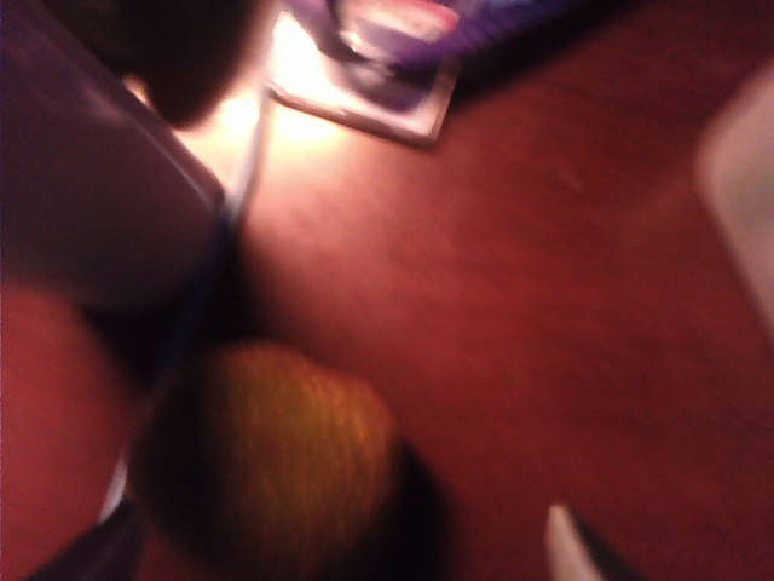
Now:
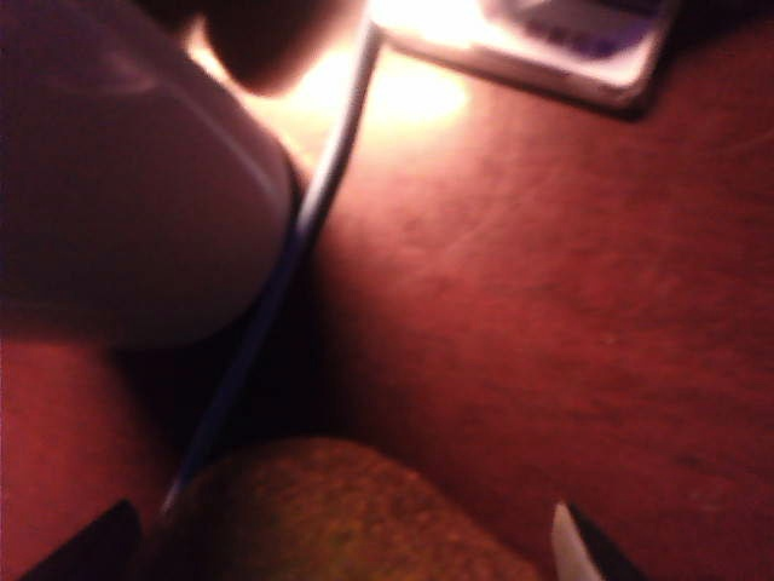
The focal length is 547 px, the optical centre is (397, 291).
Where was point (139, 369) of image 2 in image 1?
[115, 329]
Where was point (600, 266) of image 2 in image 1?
[417, 239]
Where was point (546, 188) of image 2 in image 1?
[384, 194]
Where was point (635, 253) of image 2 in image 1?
[436, 230]
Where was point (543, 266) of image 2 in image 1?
[385, 241]
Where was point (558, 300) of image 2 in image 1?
[394, 261]
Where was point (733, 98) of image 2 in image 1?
[484, 140]
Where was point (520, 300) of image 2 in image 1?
[373, 262]
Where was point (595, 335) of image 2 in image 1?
[416, 279]
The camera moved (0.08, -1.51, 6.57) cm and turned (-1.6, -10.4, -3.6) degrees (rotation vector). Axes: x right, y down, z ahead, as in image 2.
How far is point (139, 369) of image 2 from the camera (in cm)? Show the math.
Match in image 1: (115, 329)
Lens distortion: small
Without the rotation = (115, 329) rotated by (1.6, 10.4, 3.6) degrees = (230, 298)
Shift in x = 230 − 139 = 91 px
Pixels from centre = 230 − 397 = -167 px
Depth = (focal length × move right − pixels from centre × move ahead) / shift = (547 × 0.08 − (-167) × 6.57) / 91 = (43.76 − (-1097.19)) / 91 = 1140.95 / 91 = 12.5 cm
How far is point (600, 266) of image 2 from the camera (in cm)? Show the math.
Match in image 1: (417, 239)
Lens distortion: small
Without the rotation = (417, 239) rotated by (1.6, 10.4, 3.6) degrees = (522, 227)
Shift in x = 522 − 600 = -78 px
Pixels from centre = 522 − 397 = 125 px
Depth = (focal length × move right − pixels from centre × move ahead) / shift = (547 × 0.08 − 125 × 6.57) / (-78) = (43.76 − 821.25) / (-78) = -777.49 / (-78) = 10.0 cm
